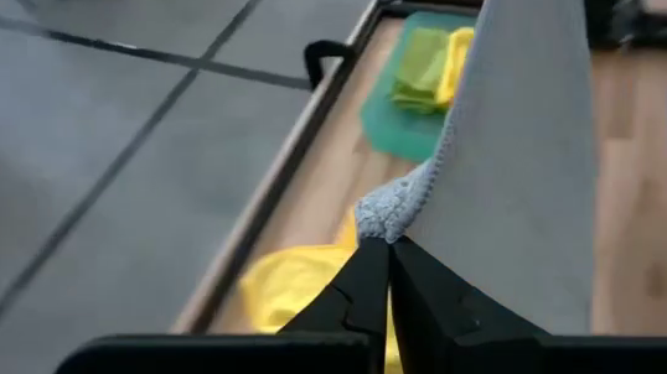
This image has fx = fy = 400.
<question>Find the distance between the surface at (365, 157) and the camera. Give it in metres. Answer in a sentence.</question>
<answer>The distance between the lens and the surface at (365, 157) is 0.61 metres.</answer>
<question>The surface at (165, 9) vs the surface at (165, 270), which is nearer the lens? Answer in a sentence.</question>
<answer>Of the surface at (165, 9) and the surface at (165, 270), the shallower in depth is the surface at (165, 270).</answer>
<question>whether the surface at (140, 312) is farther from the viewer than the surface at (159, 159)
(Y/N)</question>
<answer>N.</answer>
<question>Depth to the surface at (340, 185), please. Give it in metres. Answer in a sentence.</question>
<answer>The distance between the lens and the surface at (340, 185) is 0.59 metres.</answer>
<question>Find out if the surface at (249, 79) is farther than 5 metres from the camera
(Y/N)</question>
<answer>N.</answer>
